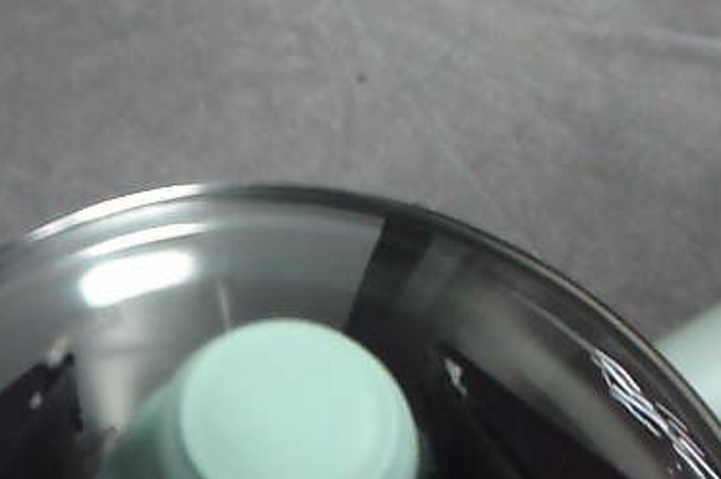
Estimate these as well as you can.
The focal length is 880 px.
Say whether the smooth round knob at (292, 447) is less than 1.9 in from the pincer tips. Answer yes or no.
Yes
